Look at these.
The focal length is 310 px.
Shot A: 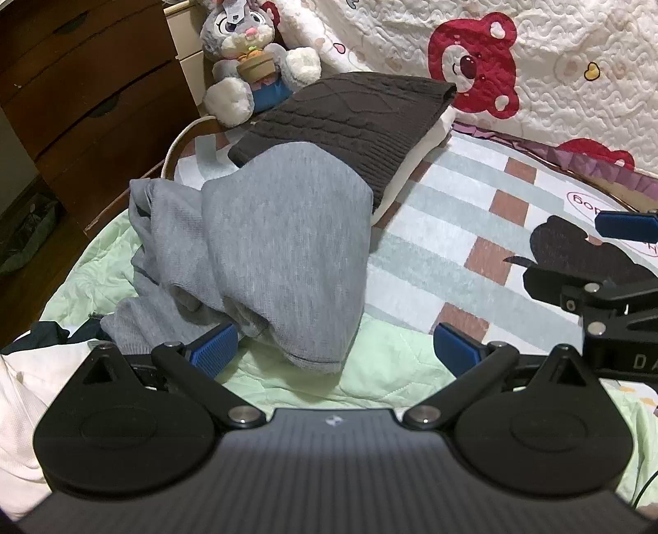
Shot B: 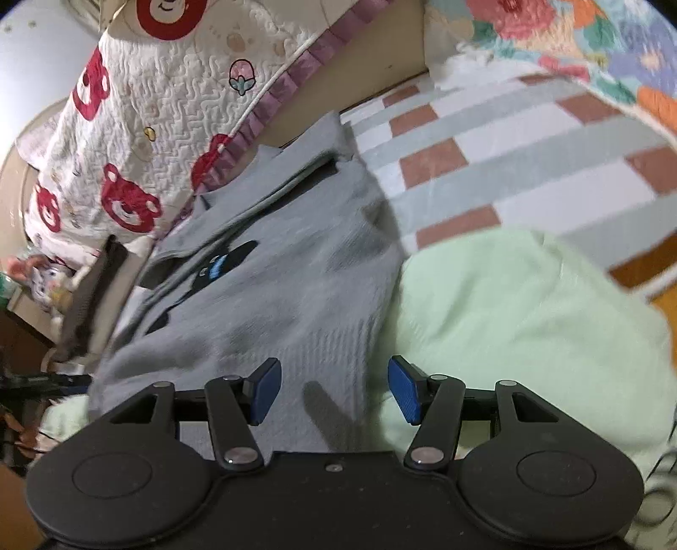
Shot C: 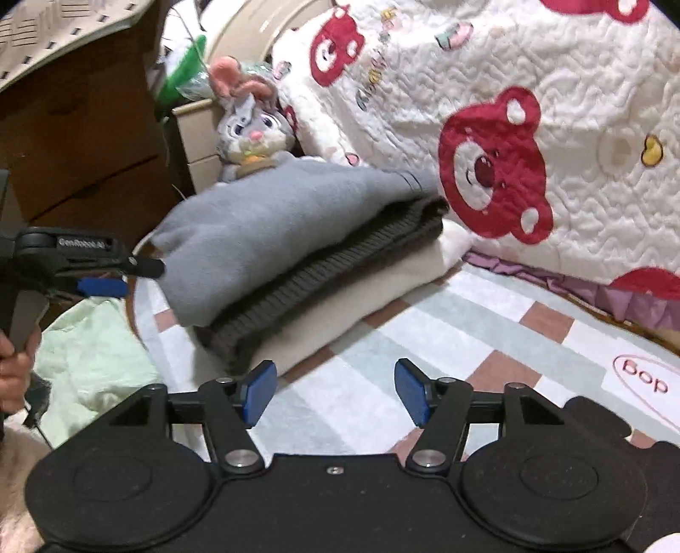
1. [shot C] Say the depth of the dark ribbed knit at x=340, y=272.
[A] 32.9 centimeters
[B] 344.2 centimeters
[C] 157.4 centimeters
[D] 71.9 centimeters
A
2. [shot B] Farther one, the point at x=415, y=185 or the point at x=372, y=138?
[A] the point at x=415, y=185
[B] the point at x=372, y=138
B
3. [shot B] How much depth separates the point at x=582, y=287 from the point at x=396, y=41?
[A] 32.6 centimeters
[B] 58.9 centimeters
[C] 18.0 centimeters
A
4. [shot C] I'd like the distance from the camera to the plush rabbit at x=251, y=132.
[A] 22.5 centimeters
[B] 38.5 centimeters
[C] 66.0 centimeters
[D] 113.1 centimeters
C
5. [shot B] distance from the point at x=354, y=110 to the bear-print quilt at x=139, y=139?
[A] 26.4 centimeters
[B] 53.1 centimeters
B
